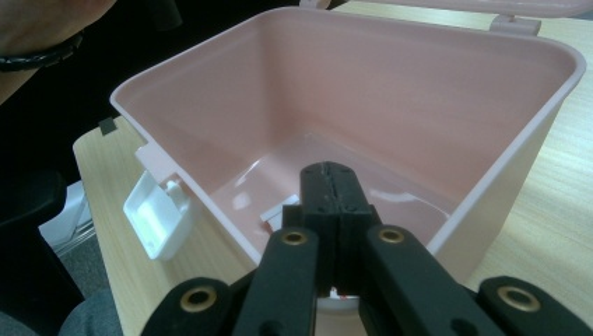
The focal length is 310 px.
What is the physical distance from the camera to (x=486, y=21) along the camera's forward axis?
43.2 centimetres

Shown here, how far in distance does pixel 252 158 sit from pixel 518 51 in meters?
0.227

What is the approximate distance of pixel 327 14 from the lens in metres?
0.239

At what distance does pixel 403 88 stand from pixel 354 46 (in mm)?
51

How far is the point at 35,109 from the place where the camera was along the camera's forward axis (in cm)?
57.4

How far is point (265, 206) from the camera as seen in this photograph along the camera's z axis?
0.268 meters

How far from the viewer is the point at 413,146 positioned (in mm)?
246

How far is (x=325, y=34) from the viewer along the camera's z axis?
25.2 centimetres

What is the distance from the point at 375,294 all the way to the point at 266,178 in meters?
0.232

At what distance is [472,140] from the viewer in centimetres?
20.3

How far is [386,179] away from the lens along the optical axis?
26.0 centimetres

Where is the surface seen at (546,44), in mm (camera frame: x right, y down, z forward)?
(120, -59, 144)

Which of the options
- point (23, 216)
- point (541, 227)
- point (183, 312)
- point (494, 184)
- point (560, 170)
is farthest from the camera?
point (23, 216)

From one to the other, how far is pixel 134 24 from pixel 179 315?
0.763 meters

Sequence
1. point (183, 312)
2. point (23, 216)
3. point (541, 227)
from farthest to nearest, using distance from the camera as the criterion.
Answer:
1. point (23, 216)
2. point (541, 227)
3. point (183, 312)

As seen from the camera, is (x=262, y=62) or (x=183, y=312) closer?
(x=183, y=312)

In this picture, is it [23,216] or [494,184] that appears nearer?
[494,184]

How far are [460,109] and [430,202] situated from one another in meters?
0.075

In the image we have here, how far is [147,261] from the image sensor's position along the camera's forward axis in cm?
25.2

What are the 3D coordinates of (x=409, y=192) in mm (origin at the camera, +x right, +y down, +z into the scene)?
(92, 20, 247)

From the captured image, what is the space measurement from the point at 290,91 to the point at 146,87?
0.436 feet

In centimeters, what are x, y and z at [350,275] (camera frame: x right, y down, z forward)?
(1.4, 2.8, 7.9)

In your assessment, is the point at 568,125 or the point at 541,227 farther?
the point at 568,125
